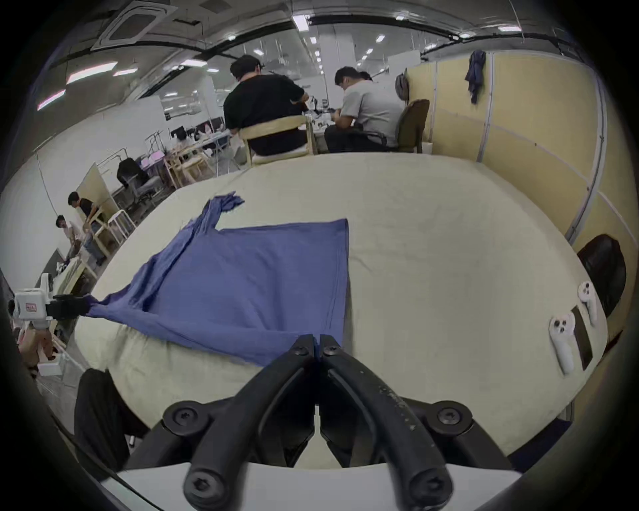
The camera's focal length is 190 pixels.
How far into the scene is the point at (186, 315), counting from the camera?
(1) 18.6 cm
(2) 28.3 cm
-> 2
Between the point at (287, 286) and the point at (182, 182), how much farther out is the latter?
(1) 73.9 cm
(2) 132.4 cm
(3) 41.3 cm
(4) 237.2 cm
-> 4
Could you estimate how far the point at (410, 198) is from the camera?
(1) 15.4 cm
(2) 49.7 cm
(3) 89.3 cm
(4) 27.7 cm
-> 2
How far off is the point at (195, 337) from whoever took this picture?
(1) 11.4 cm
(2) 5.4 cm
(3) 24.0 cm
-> 3
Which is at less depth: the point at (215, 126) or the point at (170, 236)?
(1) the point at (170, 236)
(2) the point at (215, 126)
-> 1
